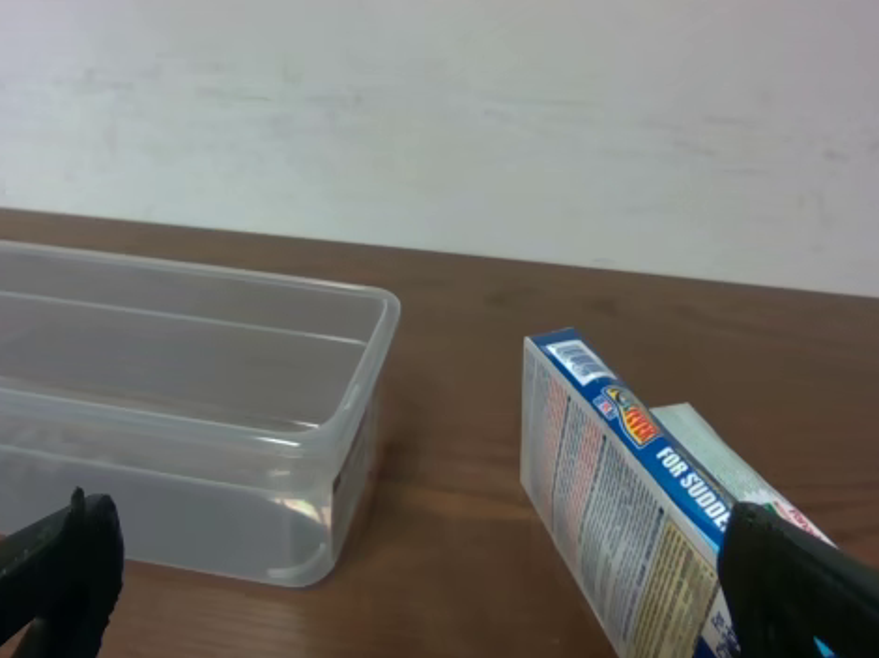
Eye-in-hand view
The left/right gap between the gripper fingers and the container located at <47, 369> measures 0.24 metres left.
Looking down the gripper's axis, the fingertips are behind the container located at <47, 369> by 0.27 metres.
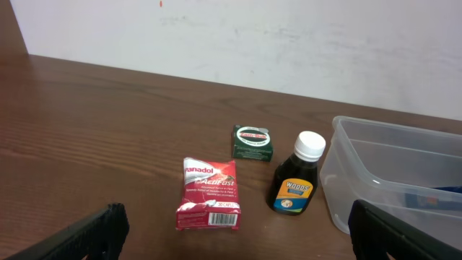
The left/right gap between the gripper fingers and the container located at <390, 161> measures 0.24 metres right.
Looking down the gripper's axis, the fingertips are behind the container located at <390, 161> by 0.23 metres.
